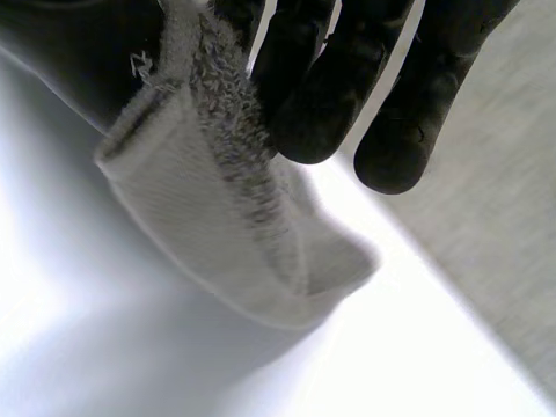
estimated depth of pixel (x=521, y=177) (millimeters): 497
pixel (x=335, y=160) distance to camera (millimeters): 584
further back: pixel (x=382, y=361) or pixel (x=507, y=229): pixel (x=507, y=229)
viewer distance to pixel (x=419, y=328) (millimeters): 470
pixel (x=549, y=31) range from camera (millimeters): 466
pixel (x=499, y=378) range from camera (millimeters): 487
